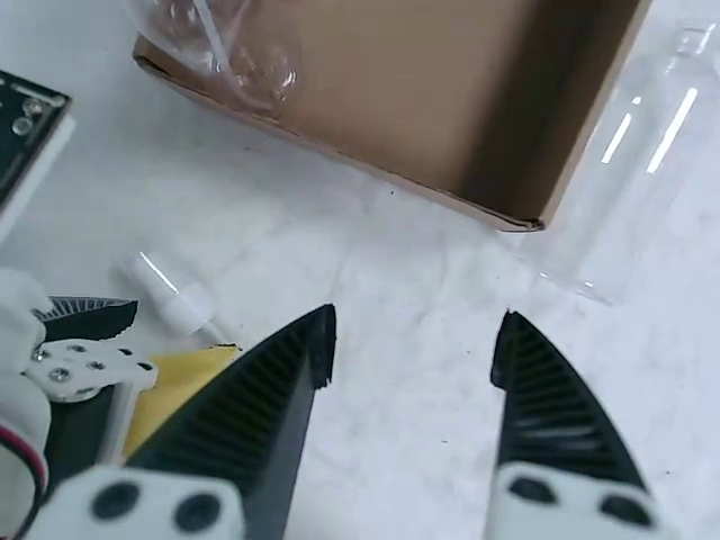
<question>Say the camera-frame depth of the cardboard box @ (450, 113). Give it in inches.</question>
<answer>Approx. 9.2 in</answer>
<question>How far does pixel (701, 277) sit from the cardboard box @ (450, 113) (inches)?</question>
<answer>Approx. 5.4 in</answer>
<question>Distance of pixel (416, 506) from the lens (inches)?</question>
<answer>Approx. 9.3 in</answer>
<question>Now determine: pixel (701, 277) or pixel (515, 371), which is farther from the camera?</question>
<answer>Pixel (701, 277)</answer>
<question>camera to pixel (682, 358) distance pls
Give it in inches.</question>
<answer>Approx. 9.2 in</answer>
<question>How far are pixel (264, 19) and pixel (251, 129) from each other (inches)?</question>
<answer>Approx. 2.0 in</answer>
